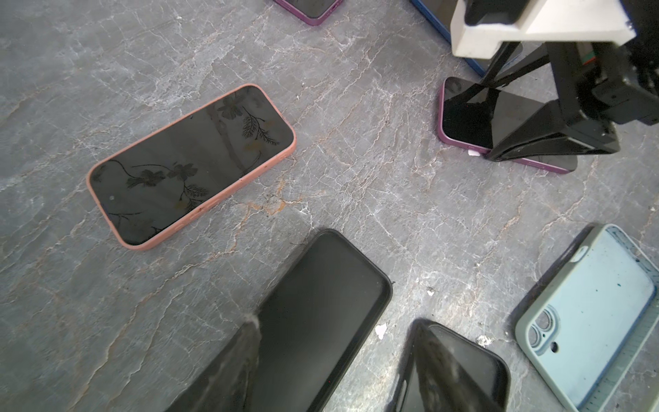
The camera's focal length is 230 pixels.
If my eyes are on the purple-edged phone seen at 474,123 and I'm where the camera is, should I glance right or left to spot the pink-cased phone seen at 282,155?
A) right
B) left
B
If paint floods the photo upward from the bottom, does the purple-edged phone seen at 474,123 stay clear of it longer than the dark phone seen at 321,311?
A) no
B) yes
B
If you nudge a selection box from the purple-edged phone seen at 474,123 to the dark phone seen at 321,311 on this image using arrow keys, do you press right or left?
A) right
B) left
B
